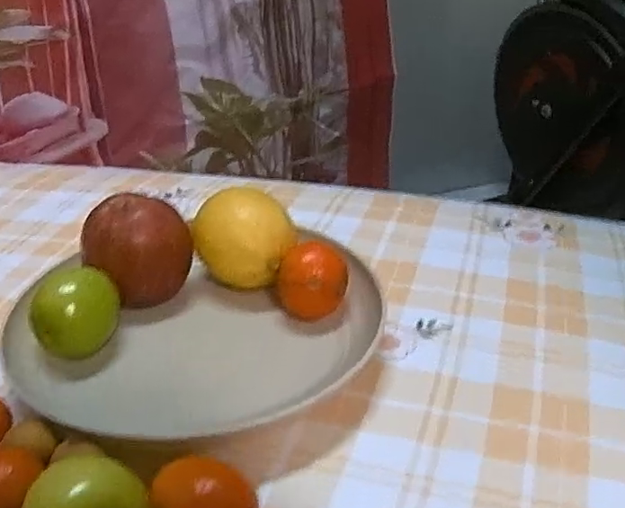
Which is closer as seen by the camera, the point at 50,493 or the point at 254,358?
the point at 50,493

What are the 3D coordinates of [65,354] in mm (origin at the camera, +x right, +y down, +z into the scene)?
(-123, 49, 316)

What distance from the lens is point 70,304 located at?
0.313m

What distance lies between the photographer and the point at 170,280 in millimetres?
358

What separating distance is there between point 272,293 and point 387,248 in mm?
96

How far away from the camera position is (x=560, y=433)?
284mm

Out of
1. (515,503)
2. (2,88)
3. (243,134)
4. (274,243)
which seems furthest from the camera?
(243,134)

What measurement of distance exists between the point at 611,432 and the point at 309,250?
0.177m

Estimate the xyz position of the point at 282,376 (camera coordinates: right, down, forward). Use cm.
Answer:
(-1.4, 5.8, 31.7)

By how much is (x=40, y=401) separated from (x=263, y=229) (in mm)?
148

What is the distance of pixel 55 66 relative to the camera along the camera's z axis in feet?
2.538

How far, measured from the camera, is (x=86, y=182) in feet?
1.847

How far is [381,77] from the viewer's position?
1.091 m

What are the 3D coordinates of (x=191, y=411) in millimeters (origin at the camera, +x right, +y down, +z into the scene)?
(-55, 72, 297)

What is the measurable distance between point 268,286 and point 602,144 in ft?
3.574

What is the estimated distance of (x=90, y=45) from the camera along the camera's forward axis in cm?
79.3

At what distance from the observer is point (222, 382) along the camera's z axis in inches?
12.39

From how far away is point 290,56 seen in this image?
0.978 m

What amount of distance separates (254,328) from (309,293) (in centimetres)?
3.6

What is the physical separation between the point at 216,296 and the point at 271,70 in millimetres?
661

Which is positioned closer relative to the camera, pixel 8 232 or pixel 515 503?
pixel 515 503

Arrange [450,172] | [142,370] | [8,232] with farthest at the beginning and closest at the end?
[450,172] → [8,232] → [142,370]

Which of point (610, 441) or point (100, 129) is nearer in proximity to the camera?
point (610, 441)
